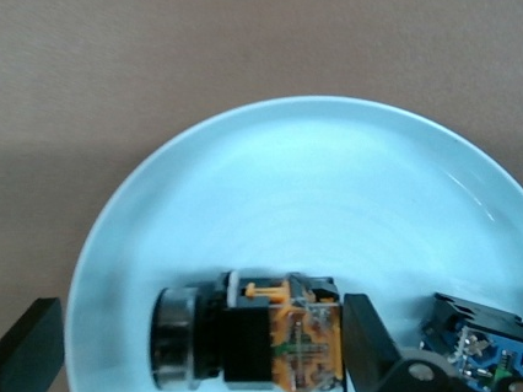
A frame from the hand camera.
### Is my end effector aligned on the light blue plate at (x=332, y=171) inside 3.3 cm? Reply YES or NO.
NO

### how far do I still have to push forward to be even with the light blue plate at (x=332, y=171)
0.019 m

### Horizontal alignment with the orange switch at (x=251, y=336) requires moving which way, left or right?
Right

